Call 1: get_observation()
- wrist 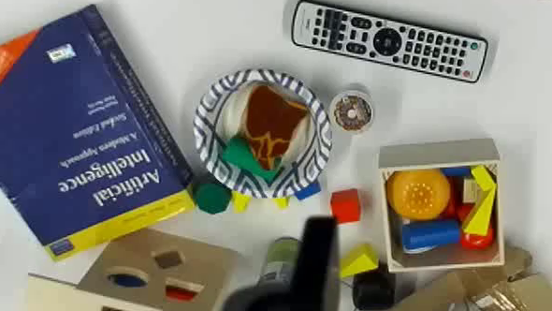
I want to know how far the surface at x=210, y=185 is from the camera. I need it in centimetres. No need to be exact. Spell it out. Eighty centimetres
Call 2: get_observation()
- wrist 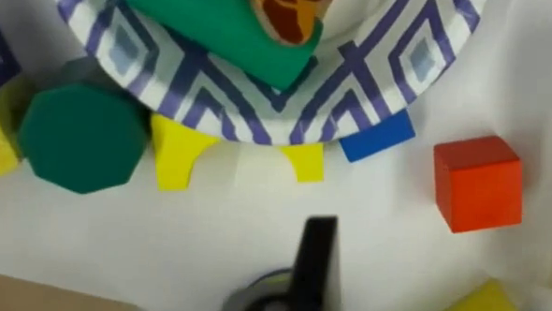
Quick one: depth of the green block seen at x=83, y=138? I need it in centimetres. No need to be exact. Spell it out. Twenty-four centimetres
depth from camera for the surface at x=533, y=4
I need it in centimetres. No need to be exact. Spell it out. Twenty-seven centimetres
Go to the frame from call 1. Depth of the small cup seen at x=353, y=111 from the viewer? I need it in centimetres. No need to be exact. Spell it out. Seventy-four centimetres
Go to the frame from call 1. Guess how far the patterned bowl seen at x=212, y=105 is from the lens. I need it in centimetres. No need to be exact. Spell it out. Seventy-seven centimetres
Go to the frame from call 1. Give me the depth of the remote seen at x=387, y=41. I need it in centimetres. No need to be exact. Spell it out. Seventy-three centimetres
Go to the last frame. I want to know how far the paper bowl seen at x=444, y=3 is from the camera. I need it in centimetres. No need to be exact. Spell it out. Twenty-four centimetres
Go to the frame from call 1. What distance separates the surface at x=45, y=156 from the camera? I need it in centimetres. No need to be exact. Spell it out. Eighty centimetres
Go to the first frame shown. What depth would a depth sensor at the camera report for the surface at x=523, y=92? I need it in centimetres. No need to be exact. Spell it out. Seventy-four centimetres
